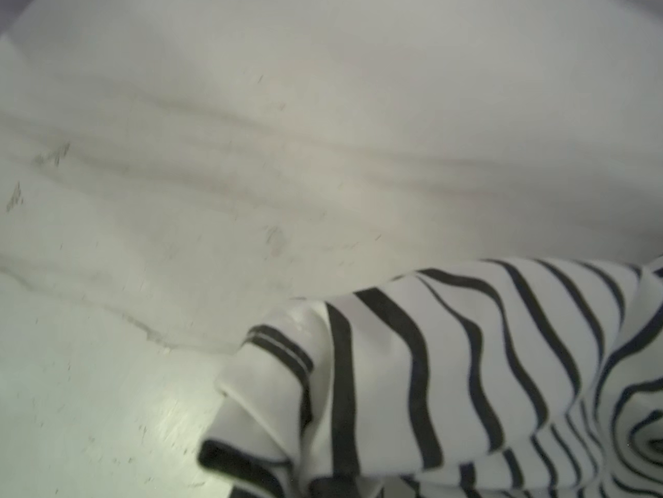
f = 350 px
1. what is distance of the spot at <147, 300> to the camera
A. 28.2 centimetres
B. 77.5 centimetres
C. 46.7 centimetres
A
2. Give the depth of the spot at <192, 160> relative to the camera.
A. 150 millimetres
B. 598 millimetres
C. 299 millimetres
C
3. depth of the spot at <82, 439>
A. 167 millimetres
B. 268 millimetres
B
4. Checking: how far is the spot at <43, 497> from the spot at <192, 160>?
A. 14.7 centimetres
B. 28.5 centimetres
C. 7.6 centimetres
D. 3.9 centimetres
B
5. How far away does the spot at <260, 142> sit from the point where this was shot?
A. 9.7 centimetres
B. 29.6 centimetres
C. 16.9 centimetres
B
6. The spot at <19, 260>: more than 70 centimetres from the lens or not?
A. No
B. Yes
A
